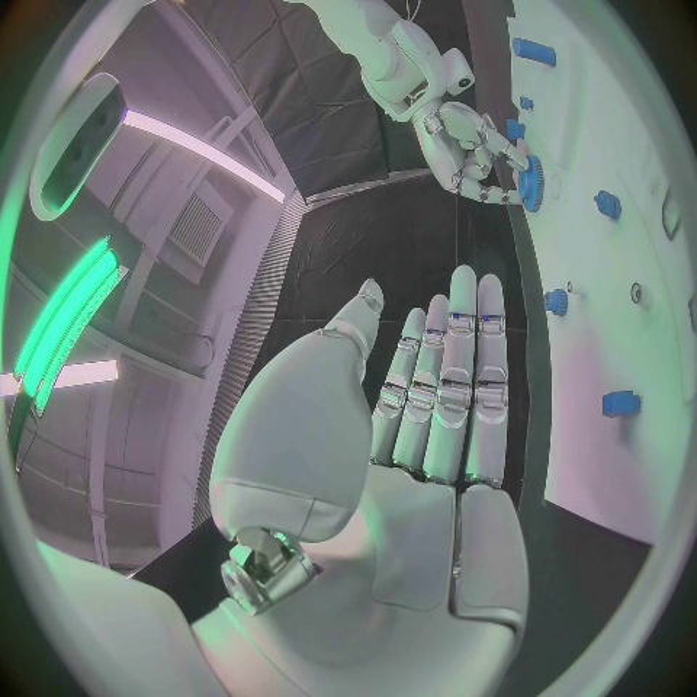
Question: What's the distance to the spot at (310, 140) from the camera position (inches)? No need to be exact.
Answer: 35 in

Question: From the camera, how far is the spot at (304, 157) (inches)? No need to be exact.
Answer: 39 in

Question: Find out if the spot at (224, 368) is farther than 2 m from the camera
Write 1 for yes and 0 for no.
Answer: 0

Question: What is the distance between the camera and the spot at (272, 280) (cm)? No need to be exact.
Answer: 128 cm

